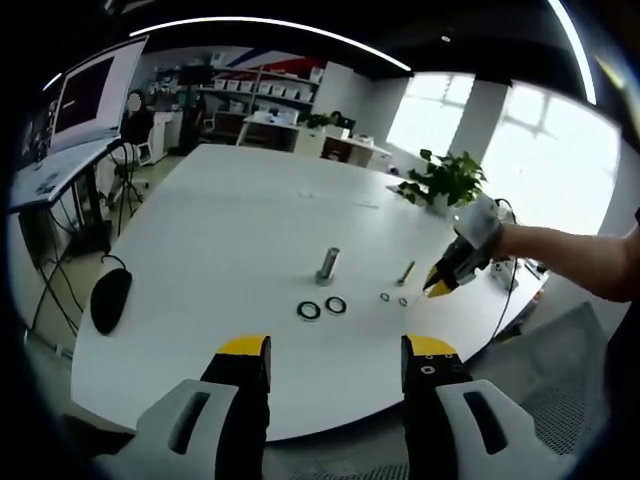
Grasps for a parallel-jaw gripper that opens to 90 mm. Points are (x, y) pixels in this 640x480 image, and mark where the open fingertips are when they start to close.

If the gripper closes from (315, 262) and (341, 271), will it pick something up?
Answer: Yes

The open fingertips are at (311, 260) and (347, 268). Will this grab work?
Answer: Yes

